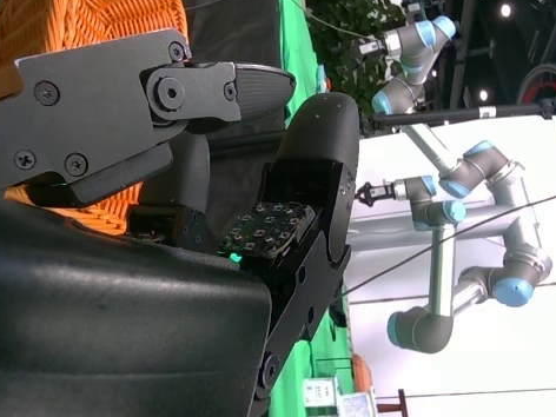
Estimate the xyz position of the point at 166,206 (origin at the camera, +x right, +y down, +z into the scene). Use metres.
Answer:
(-0.041, -0.001, 0.169)

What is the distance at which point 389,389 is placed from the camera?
71.85 inches

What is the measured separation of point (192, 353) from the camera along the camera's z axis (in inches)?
3.53

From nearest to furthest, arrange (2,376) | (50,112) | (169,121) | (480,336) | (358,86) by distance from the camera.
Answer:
(2,376) < (50,112) < (169,121) < (480,336) < (358,86)

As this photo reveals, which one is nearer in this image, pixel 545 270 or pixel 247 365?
pixel 247 365

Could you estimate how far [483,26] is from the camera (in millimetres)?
5352

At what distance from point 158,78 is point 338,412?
79.8cm

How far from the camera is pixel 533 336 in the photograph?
1.735 metres

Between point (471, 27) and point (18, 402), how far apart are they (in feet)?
20.455

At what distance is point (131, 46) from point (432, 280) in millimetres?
1409

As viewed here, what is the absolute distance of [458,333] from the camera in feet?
5.941

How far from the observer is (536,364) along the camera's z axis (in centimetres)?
171.1

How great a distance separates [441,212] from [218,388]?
1412mm

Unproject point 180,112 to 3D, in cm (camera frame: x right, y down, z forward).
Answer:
(-2.4, -2.4, 11.4)

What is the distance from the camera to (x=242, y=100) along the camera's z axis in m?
0.137

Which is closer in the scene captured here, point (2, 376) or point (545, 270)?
point (2, 376)

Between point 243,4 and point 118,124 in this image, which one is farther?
point 243,4

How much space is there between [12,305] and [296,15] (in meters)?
1.427

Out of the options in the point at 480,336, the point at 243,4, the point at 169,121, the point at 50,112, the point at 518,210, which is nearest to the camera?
the point at 50,112

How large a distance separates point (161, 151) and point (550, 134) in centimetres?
221.7

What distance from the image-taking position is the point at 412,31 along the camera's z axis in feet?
4.173

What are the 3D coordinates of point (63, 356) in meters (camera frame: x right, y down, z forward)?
(-0.032, 0.022, 0.070)

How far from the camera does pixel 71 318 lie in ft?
0.231
